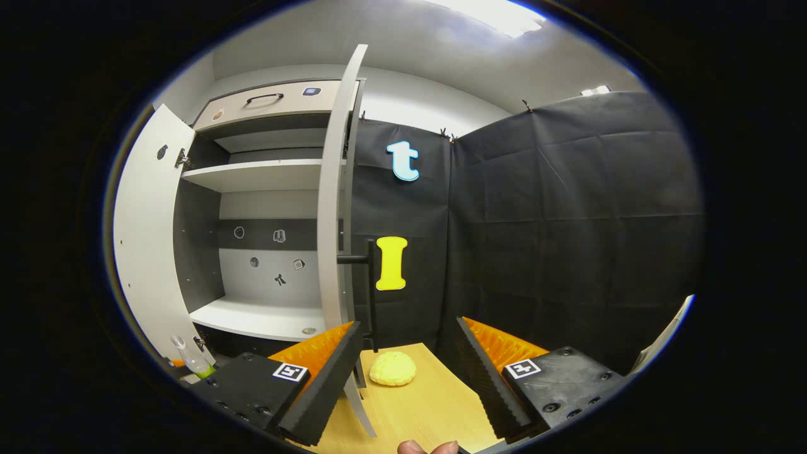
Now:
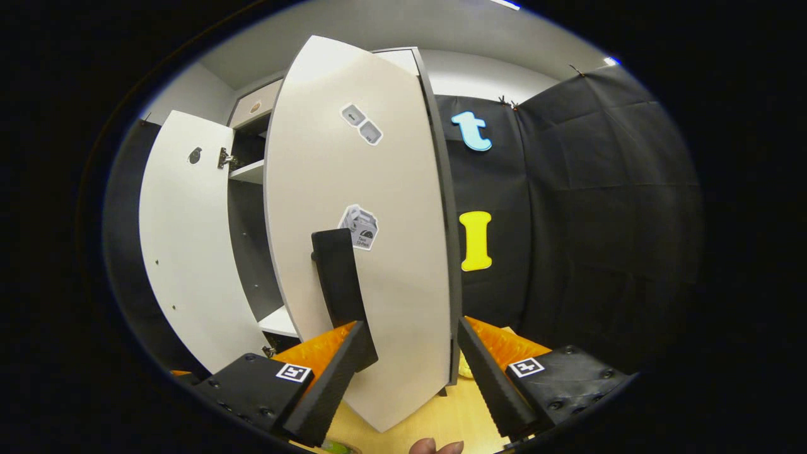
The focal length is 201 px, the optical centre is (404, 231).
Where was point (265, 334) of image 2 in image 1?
[195, 325]
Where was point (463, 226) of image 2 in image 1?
[379, 248]
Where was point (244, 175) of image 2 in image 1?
[194, 177]
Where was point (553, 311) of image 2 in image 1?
hidden
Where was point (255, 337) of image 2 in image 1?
[188, 327]
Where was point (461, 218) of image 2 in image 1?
[378, 241]
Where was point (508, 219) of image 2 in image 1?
[424, 246]
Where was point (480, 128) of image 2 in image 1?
[412, 159]
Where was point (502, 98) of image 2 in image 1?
[443, 130]
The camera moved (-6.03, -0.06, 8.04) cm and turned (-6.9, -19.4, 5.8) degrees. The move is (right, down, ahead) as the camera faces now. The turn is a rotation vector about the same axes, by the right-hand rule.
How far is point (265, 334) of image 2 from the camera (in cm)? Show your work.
Same point in image 1: (195, 325)
Lens distortion: too large to triangulate
Depth ≈ 38.2 cm
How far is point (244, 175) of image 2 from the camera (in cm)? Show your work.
Same point in image 1: (194, 177)
Lens distortion: too large to triangulate
Depth ≈ 35.9 cm
